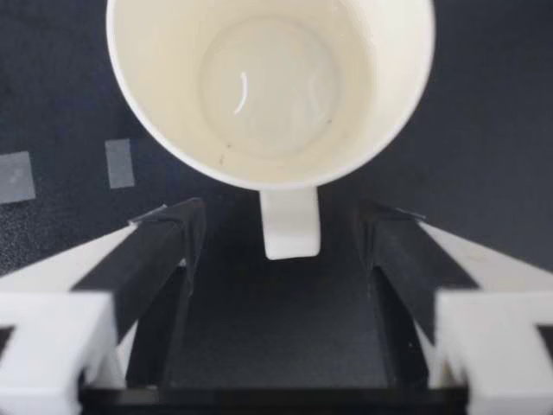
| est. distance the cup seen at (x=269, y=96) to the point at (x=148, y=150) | 5.3 cm |
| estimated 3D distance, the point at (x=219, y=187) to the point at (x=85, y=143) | 5.5 cm |
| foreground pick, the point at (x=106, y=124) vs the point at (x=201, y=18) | the point at (x=201, y=18) |
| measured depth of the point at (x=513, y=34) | 22.0 cm |
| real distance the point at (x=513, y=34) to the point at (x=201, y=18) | 12.5 cm |
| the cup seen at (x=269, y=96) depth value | 21.3 cm |
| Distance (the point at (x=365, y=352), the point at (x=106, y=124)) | 13.8 cm |
